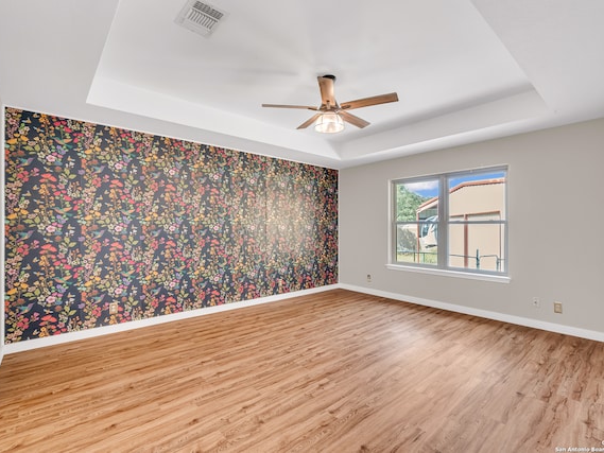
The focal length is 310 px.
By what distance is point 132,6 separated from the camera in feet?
6.68

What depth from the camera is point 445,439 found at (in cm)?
177

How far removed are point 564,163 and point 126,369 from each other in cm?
492

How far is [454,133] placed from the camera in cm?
383

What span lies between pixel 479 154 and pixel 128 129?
14.6 feet

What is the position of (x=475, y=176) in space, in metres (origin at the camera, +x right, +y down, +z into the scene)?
(2.44, -0.70, 4.35)

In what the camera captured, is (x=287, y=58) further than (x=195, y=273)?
No

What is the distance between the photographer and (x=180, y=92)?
3357mm

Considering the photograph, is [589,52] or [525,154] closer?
[589,52]

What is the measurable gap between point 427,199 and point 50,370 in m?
4.97

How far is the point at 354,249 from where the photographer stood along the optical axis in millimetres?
5903

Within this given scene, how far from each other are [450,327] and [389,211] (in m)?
2.20

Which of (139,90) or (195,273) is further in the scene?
(195,273)

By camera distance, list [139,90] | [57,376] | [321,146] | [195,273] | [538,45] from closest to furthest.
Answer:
[538,45]
[57,376]
[139,90]
[195,273]
[321,146]

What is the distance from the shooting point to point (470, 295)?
425 cm

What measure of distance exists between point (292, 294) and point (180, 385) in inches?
121

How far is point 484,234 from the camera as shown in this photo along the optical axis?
4.28 m

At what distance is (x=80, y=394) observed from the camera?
7.51 ft

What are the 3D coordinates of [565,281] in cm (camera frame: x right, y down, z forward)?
(298, 63, 348)

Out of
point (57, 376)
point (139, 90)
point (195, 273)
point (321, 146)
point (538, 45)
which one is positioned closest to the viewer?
point (538, 45)

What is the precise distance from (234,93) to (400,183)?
10.3ft

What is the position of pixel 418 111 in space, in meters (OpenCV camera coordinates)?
(1.45, -1.42, 3.84)

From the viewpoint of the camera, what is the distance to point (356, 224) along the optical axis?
5859 mm
